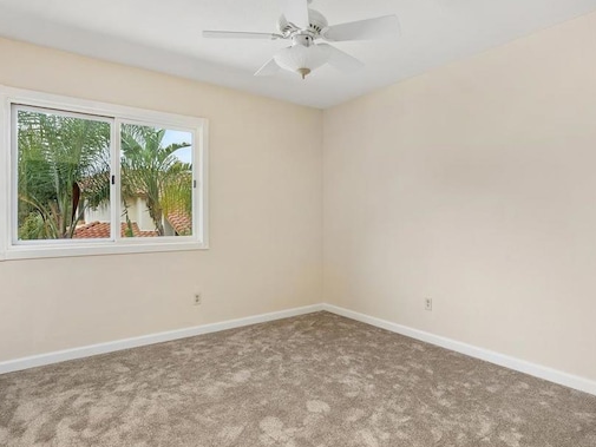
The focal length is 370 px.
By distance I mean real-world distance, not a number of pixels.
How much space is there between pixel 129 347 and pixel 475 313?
9.86 feet

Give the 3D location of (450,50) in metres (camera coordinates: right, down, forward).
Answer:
(1.22, -1.39, 2.93)

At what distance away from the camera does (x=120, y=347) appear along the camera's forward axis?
3351 millimetres

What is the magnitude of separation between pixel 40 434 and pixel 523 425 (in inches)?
103

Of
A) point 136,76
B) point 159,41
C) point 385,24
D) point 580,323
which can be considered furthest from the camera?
point 136,76

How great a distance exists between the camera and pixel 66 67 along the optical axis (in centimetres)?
313

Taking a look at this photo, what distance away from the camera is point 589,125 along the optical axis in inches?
92.5

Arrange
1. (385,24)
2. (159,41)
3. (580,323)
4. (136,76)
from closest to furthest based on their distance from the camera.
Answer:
(385,24), (580,323), (159,41), (136,76)

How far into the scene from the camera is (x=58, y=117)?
3.18 m

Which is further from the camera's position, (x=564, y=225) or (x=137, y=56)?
(x=137, y=56)

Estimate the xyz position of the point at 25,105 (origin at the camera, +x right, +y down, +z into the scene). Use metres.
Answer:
(-2.11, -0.91, 3.03)

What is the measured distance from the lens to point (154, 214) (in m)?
3.65

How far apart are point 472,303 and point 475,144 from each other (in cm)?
134

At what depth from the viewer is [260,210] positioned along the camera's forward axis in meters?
4.18

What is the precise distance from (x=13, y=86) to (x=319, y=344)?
10.5 ft

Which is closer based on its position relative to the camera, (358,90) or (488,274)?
(488,274)

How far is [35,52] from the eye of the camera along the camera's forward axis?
3.01 meters

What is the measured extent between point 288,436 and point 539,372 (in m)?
1.90

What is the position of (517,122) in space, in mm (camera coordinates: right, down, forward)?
(1666, -769, 2743)

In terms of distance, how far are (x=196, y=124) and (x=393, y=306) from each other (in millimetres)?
2690

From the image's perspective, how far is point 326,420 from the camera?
2123 mm

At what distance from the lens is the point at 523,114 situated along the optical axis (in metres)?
2.71

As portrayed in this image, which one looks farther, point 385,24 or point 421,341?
point 421,341
